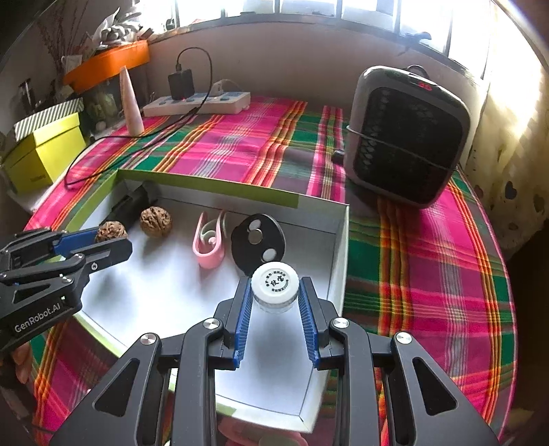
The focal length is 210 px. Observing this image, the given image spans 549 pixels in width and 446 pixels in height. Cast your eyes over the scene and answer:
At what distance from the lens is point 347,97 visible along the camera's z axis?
400 millimetres

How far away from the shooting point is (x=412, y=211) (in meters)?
0.195

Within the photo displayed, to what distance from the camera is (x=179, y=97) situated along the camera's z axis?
1.186 ft

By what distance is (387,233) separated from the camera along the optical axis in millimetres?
175

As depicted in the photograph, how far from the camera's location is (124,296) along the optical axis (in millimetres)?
133

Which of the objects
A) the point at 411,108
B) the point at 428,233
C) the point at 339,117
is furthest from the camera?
the point at 339,117

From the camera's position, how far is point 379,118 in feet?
0.486

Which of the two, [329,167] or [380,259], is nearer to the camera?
[380,259]

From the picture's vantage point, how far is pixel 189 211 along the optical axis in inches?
7.35

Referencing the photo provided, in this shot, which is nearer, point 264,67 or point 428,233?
point 428,233

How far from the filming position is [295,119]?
1.084 ft

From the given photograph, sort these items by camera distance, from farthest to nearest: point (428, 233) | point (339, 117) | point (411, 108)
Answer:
point (339, 117) > point (428, 233) > point (411, 108)

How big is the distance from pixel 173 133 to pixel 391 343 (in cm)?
38.2

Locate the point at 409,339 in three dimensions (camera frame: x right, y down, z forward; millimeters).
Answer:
(54, 43, 62)

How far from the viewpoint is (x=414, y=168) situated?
0.158 metres

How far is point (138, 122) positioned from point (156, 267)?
1.049ft

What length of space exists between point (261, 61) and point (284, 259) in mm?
479

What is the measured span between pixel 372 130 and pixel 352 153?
0.112 ft

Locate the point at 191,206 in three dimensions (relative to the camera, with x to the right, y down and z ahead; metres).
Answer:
(-0.077, -0.022, 0.190)

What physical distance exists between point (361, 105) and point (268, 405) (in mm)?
237

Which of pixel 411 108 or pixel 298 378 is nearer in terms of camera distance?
pixel 298 378

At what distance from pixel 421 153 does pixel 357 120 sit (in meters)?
0.066

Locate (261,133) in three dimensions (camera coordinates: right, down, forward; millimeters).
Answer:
(-16, -141, 288)
